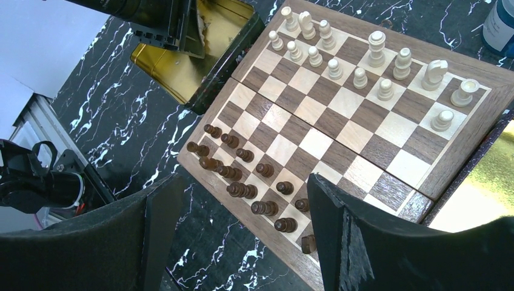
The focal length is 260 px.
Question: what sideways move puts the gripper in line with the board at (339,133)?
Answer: For the board at (339,133): 102 mm to the right.

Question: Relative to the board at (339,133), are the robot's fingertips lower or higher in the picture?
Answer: The robot's fingertips are lower in the picture.

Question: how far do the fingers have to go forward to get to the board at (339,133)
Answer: The board at (339,133): 119 mm.

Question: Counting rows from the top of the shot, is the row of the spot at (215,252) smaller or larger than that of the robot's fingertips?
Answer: The row number is larger for the spot at (215,252).

